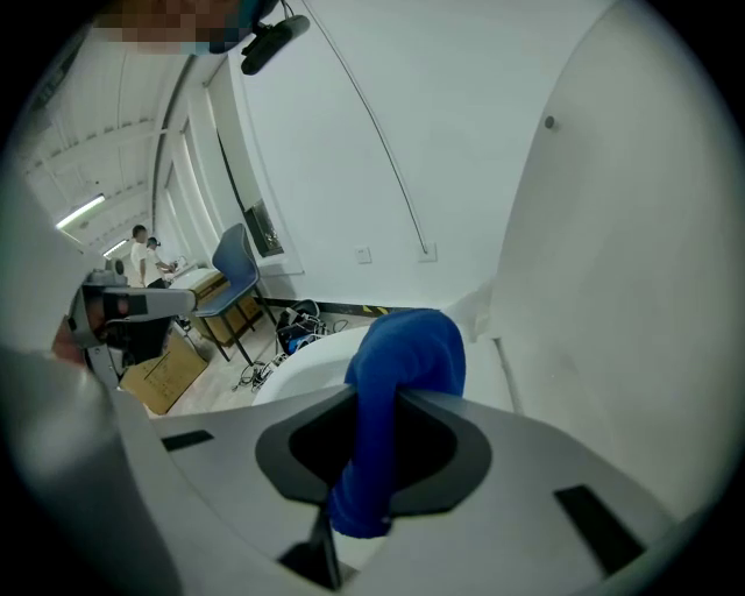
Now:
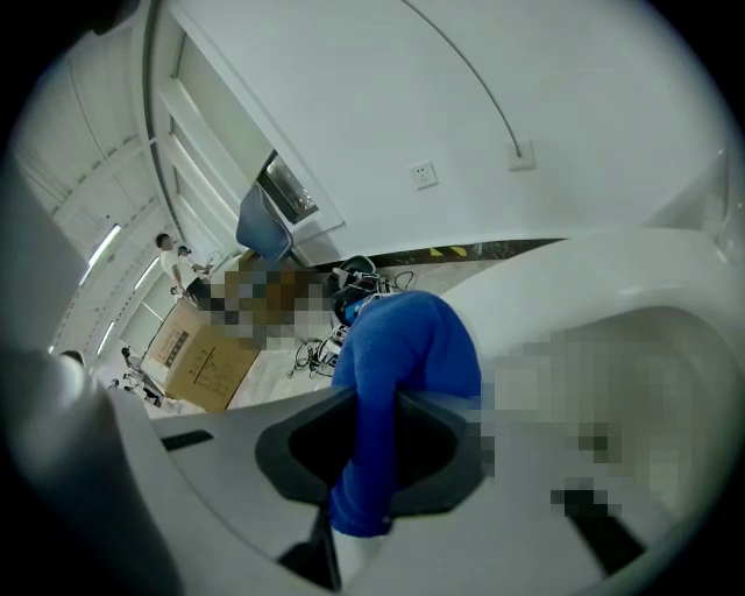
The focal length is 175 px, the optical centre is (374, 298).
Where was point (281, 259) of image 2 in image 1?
[246, 290]
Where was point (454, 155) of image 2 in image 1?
[383, 245]
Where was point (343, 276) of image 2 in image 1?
[293, 315]
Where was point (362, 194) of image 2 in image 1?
[320, 256]
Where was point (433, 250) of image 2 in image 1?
[365, 307]
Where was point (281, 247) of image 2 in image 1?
[248, 280]
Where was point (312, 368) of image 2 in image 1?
[254, 384]
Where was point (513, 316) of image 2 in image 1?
[332, 351]
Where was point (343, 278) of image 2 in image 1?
[293, 317]
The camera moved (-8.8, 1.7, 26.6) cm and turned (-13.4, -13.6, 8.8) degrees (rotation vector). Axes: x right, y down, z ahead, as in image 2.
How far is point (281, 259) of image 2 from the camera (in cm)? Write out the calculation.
In image 1: (246, 290)
Lens distortion: too large to triangulate
Depth by eye ≈ 83.5 cm
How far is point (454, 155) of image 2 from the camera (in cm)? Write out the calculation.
In image 1: (383, 245)
Lens distortion: too large to triangulate
Depth by eye ≈ 45.9 cm
